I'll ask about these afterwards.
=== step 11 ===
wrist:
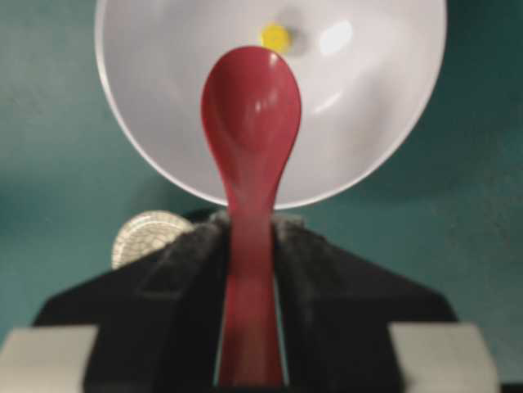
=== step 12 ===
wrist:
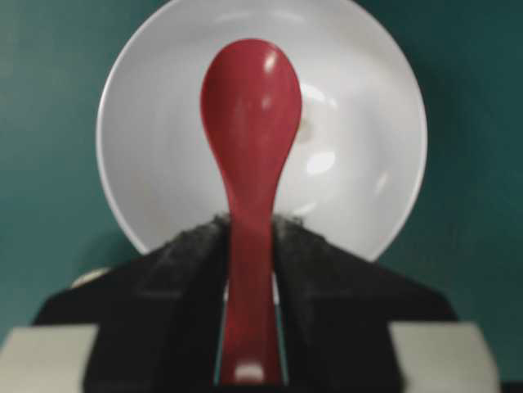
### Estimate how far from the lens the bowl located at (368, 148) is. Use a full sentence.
The bowl located at (368, 148) is at a depth of 11.0 inches.

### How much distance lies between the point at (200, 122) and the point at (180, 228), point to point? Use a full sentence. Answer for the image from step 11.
The point at (180, 228) lies at a distance from the point at (200, 122) of about 2.7 inches.

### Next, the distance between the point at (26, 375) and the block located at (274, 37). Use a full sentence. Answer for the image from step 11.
The estimated distance from the block located at (274, 37) to the point at (26, 375) is 9.4 inches.

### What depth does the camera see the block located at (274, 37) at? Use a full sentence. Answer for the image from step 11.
The block located at (274, 37) lies at roughly 10.9 inches from the camera.

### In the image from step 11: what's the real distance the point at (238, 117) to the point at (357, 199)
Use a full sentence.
As the crow flies, the point at (238, 117) to the point at (357, 199) is 5.3 inches.

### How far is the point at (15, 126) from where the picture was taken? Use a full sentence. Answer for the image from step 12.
From the look of it, the point at (15, 126) is 12.5 inches from the camera.

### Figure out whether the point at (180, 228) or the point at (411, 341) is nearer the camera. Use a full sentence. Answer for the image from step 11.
Of the point at (180, 228) and the point at (411, 341), the one nearer the lens is the point at (411, 341).

